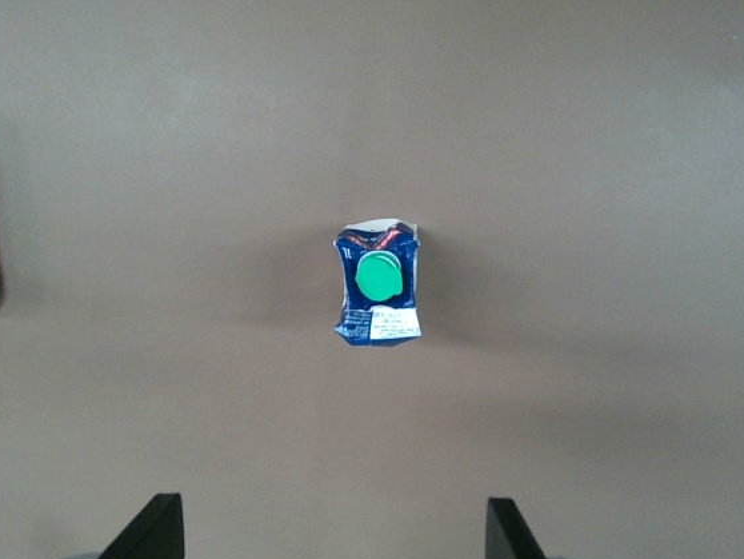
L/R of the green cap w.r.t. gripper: right
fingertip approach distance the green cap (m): 0.197
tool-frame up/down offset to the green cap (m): up 0.071
